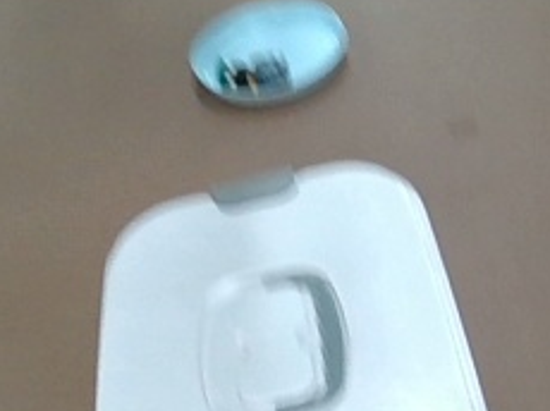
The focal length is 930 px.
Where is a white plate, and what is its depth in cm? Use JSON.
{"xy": [273, 48], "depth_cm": 108.5}
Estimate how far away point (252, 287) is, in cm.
63.5
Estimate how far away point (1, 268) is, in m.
0.933
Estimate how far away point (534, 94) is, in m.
0.965
